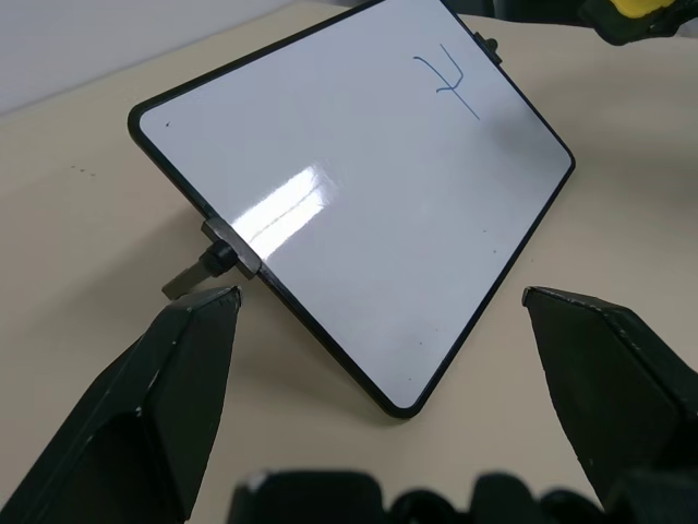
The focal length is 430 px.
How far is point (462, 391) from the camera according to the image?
0.214 meters

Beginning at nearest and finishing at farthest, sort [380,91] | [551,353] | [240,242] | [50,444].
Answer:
[50,444], [551,353], [240,242], [380,91]

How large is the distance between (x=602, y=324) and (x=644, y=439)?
1.9 centimetres

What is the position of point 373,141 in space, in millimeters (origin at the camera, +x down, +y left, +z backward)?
(-71, -14, -248)

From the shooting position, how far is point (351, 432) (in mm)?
200

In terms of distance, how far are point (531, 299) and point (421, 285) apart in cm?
12.7

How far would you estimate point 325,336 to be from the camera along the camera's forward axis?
0.641 ft

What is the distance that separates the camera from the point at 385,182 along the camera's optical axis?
243mm

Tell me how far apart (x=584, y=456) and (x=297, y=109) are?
0.202 metres

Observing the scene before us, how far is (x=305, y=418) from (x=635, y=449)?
160mm

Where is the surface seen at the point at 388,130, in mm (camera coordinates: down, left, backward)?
(-80, -24, -257)

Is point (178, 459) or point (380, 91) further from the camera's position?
point (380, 91)

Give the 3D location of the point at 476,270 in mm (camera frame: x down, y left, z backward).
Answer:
(4, -75, -254)

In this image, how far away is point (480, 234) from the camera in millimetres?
266

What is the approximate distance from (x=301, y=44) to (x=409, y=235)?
0.125 metres

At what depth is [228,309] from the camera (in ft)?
0.319

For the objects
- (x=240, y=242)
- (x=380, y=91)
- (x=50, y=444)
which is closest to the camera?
(x=50, y=444)

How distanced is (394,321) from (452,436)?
5.9 centimetres

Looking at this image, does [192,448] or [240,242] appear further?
[240,242]

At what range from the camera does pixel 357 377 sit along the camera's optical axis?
19.7 cm

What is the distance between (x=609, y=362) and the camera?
7.1 centimetres

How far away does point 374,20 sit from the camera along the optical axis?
0.279 metres

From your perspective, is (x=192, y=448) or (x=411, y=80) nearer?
(x=192, y=448)
